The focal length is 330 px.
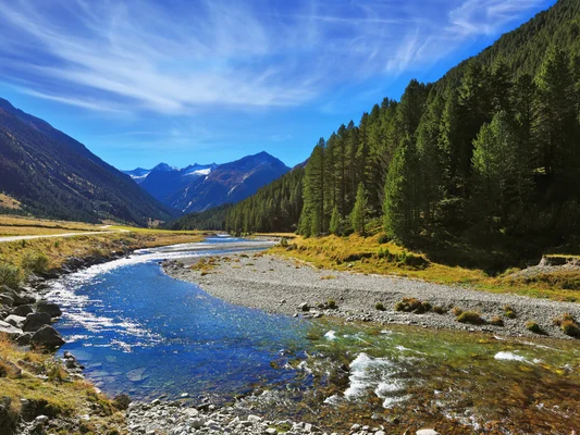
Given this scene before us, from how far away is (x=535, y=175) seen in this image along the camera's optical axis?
51427 mm

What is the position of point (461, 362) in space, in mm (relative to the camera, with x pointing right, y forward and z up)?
(8769, 16962, -7425)

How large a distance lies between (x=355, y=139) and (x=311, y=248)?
33.1 metres

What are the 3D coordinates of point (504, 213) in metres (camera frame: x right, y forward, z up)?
(28.13, 43.80, 0.49)

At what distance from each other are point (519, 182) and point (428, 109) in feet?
86.5

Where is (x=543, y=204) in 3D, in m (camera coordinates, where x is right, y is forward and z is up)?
(33.64, 44.43, 1.65)

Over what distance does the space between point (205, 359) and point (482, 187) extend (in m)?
40.9

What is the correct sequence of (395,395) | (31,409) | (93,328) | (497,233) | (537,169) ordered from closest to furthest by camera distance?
(31,409) → (395,395) → (93,328) → (497,233) → (537,169)

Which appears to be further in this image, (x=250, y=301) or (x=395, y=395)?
(x=250, y=301)

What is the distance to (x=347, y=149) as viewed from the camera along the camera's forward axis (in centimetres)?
7831

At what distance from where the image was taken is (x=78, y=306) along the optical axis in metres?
28.2

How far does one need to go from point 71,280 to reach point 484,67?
75.6 m

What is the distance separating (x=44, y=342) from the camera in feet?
57.8

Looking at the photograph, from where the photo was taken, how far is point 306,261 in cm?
5325

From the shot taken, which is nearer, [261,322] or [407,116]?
[261,322]

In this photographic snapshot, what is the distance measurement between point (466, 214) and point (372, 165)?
32070 mm

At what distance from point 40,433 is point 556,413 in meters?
16.8

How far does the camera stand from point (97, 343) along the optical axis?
19.4 m

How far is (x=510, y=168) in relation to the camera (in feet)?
142

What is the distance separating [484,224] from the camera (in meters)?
44.0

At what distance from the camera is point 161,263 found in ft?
193

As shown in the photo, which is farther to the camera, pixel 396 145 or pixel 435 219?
pixel 396 145

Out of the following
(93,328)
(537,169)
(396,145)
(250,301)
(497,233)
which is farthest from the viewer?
(396,145)
